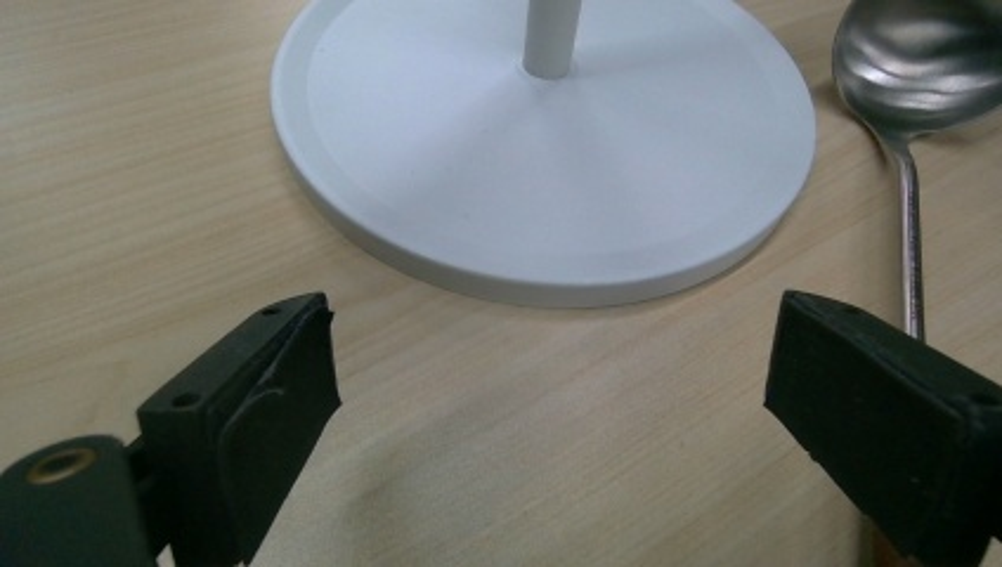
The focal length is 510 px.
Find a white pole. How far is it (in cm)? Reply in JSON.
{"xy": [551, 31], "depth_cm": 18.0}
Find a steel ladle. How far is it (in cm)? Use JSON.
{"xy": [915, 53], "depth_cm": 19.0}
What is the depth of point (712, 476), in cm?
12.8
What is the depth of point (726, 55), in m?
0.212
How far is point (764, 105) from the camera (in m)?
0.195
